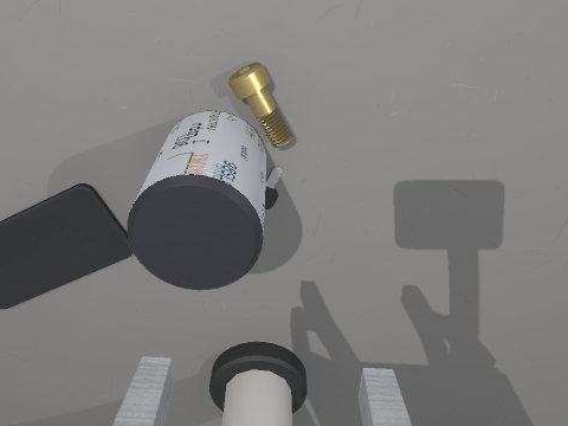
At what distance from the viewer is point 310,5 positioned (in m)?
0.311

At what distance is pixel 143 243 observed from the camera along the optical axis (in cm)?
26.6

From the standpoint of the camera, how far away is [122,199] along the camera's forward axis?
14.82 inches

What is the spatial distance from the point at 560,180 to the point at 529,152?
0.036m

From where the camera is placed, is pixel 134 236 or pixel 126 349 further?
pixel 126 349

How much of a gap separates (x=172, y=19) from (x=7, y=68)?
4.64 inches

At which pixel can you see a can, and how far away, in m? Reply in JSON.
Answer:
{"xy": [202, 204], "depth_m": 0.254}

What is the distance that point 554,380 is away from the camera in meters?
0.478

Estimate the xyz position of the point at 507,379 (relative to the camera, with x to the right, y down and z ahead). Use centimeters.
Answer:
(20.8, 15.5, 47.7)

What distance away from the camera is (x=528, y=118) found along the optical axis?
0.350 m

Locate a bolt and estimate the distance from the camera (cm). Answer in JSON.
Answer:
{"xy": [260, 102], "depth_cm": 32.0}

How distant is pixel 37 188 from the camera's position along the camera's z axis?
0.371m

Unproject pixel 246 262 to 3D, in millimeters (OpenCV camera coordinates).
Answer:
(-21, 27, 273)

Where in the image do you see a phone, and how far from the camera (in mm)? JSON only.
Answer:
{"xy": [42, 247], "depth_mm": 388}

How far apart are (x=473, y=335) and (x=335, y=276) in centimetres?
14.1

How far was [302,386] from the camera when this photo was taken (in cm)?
45.2

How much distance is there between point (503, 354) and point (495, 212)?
0.502 feet

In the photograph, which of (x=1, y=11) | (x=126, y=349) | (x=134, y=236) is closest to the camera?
(x=134, y=236)

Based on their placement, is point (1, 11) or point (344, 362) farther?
point (344, 362)

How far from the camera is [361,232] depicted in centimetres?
39.4

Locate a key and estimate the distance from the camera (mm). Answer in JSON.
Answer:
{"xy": [270, 188], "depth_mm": 371}
